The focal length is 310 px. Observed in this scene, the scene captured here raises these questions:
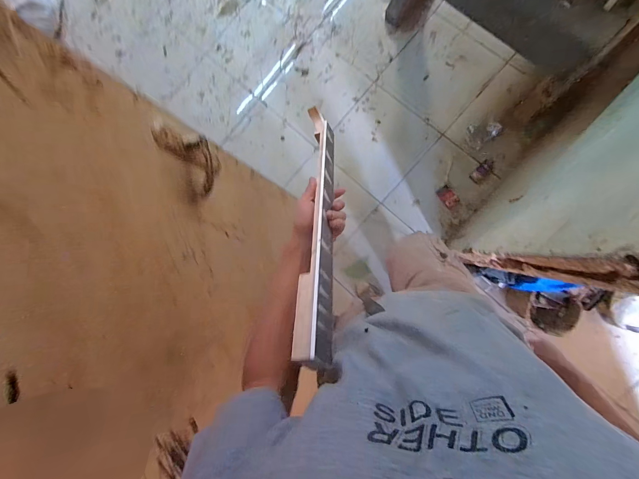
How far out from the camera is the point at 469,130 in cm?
133.5

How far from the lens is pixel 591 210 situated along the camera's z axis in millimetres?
497

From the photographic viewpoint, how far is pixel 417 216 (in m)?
1.371

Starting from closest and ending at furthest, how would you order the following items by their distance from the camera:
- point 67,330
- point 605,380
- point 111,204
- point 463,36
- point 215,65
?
1. point 67,330
2. point 111,204
3. point 605,380
4. point 463,36
5. point 215,65

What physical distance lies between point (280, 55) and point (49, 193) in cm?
148.0

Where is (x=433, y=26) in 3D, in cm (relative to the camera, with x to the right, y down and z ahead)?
(49.3, -92.3, 135.6)

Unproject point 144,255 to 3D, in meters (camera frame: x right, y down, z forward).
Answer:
(-0.213, 0.020, 0.382)

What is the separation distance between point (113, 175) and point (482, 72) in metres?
1.492

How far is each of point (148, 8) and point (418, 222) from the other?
1768 mm

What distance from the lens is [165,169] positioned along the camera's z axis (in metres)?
0.435

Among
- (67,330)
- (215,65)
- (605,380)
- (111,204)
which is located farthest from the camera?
(215,65)

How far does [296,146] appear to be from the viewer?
147.7 cm

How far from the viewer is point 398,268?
754 mm

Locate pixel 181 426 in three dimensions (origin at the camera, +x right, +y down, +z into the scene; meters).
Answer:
(-0.180, 0.244, 0.409)

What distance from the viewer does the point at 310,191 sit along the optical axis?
1.839ft

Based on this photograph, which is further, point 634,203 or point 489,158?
point 489,158

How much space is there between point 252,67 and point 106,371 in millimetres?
1557

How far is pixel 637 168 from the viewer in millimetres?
467

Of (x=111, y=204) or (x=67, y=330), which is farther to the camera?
(x=111, y=204)

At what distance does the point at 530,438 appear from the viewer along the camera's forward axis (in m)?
0.207

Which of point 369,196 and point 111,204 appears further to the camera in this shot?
point 369,196

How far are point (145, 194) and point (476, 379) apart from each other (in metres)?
0.417

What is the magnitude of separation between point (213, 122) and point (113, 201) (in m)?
1.352
